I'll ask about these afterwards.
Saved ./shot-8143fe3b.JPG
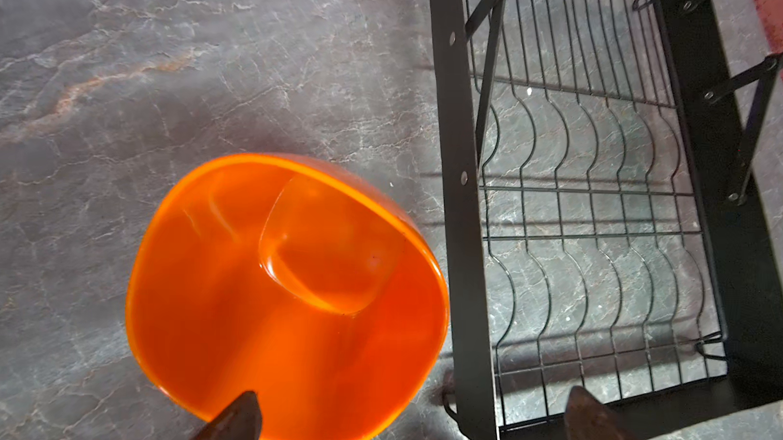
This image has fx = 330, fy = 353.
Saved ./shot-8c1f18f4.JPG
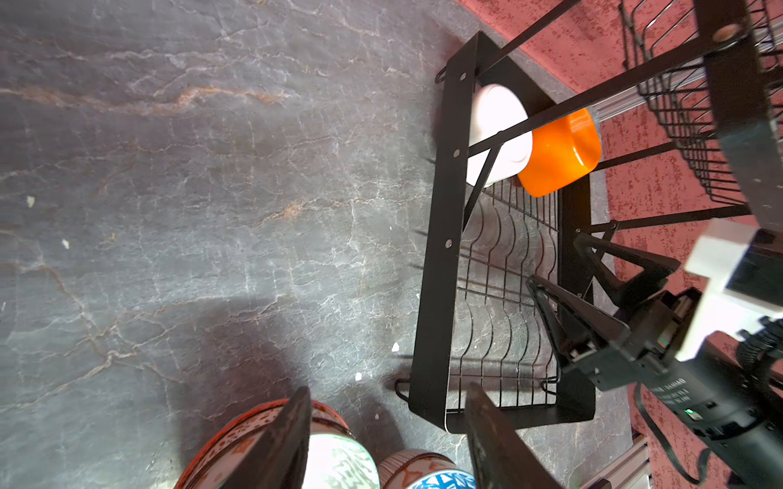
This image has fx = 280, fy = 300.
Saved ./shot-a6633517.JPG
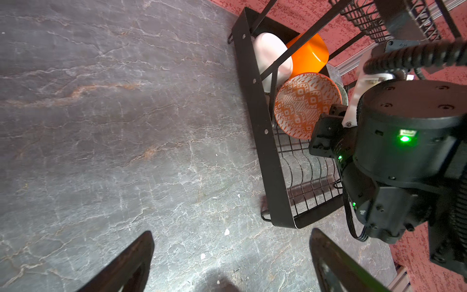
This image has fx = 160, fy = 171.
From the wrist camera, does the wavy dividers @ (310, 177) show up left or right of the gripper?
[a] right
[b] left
[a]
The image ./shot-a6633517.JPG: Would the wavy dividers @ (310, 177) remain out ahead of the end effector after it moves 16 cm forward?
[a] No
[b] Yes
[b]
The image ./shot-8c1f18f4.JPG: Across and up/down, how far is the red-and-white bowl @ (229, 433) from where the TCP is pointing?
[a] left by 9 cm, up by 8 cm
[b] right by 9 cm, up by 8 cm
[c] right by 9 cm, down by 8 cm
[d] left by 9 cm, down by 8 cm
[d]
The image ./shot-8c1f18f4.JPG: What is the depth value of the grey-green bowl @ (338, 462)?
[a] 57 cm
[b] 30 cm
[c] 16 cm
[c]
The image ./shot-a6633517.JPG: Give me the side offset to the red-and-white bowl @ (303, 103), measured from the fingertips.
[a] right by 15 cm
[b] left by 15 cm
[a]
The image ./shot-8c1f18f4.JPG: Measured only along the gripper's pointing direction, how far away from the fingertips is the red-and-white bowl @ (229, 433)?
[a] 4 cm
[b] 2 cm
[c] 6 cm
[a]
